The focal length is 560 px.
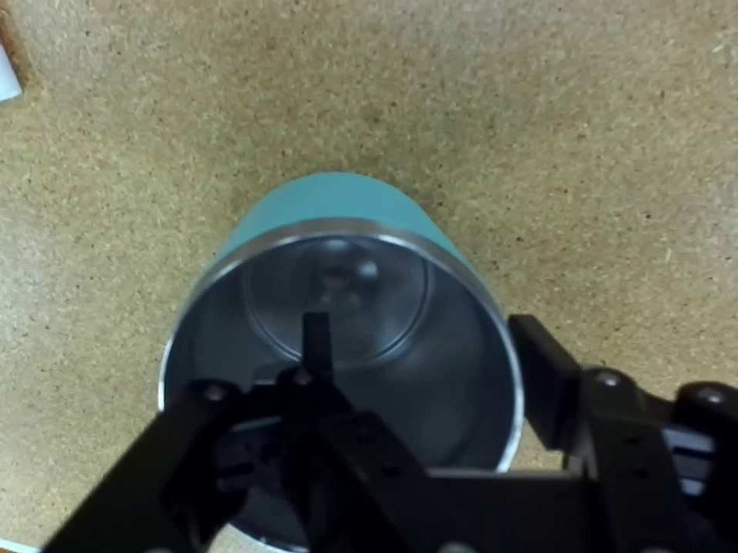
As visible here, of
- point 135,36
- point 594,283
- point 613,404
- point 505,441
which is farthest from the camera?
point 594,283

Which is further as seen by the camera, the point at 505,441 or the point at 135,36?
the point at 135,36

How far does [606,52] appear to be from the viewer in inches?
9.16

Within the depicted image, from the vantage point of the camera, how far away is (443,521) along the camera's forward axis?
0.248 ft

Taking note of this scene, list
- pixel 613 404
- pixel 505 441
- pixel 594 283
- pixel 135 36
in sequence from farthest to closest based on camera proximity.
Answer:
pixel 594 283 → pixel 135 36 → pixel 505 441 → pixel 613 404

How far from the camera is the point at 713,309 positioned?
26.6 cm

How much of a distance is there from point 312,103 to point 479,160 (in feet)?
0.243

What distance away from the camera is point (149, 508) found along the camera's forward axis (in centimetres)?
8.2

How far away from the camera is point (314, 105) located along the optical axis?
234 millimetres

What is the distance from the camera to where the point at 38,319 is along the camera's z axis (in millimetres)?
257

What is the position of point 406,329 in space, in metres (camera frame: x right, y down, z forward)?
(0.015, 0.022, 0.231)

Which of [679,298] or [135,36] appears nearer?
[135,36]

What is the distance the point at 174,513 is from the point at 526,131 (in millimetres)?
206

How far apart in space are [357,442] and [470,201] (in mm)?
171

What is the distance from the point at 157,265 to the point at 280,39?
112 millimetres

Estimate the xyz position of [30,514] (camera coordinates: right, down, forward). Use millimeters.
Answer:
(-181, 128, 288)

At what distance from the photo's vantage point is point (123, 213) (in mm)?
244

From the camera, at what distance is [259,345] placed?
22.6 centimetres

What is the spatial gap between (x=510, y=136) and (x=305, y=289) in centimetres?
10.6

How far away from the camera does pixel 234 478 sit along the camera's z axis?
0.112 meters

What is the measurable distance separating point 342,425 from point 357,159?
0.529 feet

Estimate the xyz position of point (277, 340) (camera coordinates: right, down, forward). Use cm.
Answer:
(-3.9, 2.7, 23.5)

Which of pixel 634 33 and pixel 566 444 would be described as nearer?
pixel 566 444
